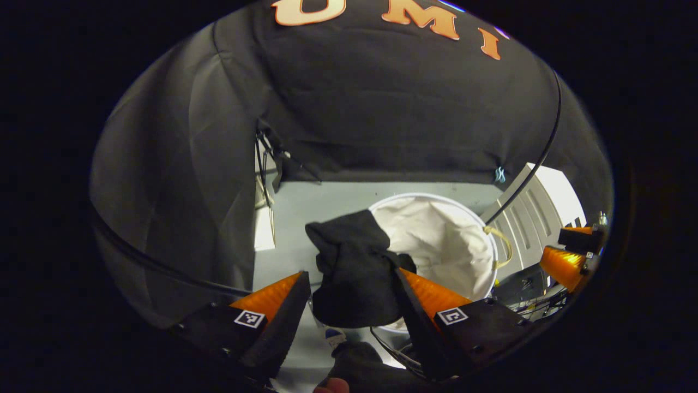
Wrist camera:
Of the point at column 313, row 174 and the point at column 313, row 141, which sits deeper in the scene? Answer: point at column 313, row 174
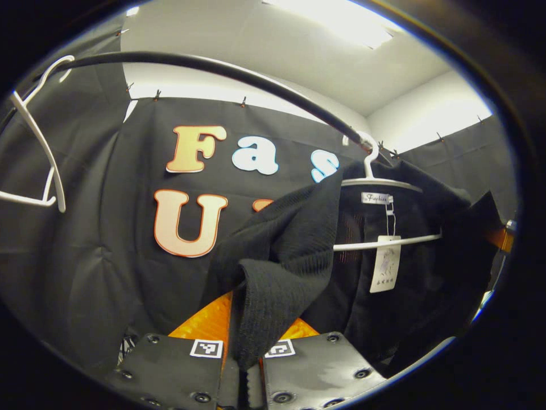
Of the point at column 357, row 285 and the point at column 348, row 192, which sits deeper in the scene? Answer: point at column 348, row 192
